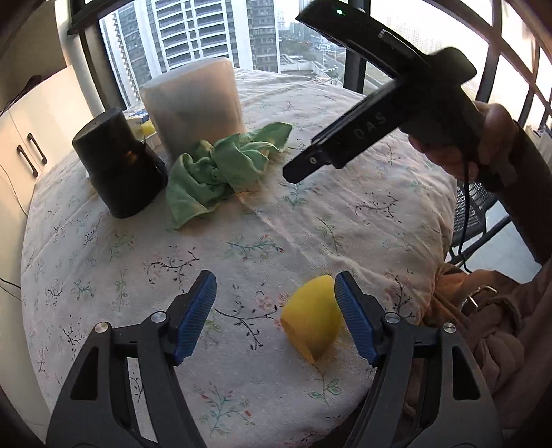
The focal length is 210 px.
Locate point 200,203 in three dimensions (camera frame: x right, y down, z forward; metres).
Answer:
(-0.071, -0.016, 0.198)

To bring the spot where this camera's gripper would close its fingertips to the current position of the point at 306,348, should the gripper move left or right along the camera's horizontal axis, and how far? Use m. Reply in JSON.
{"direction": "right", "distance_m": 0.020}

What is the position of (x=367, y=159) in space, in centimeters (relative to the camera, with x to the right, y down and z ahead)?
(11.8, -7.8, 24.5)

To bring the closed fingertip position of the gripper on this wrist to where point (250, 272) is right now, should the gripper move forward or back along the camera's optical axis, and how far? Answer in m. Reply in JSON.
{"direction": "forward", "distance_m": 0.038}

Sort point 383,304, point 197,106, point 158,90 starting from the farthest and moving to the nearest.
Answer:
point 197,106, point 158,90, point 383,304

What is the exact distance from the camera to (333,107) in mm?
341

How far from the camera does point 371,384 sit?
0.102 meters

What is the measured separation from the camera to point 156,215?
213 mm

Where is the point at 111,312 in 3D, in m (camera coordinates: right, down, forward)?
(-0.156, 0.089, 0.145)

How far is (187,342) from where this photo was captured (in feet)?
0.228

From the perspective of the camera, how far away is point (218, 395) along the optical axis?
11.0 cm

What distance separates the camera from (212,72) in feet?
0.587

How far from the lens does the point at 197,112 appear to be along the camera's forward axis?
7.73 inches

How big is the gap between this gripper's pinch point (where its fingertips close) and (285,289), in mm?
35

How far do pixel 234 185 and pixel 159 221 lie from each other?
0.093m

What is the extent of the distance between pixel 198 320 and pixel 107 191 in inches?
7.78

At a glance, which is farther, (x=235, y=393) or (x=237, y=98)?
(x=237, y=98)

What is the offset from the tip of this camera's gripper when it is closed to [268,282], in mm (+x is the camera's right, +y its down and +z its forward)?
(-4, 14, 32)

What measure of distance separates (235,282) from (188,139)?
161 millimetres

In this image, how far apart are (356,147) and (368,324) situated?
0.303 ft

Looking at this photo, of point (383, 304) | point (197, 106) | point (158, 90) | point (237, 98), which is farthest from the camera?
point (237, 98)

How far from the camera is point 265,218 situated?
0.200 meters

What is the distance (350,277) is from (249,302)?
8.4 cm

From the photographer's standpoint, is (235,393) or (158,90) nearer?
(235,393)

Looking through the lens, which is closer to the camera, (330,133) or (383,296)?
(330,133)

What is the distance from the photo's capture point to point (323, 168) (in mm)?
235

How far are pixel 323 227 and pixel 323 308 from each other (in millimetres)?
89
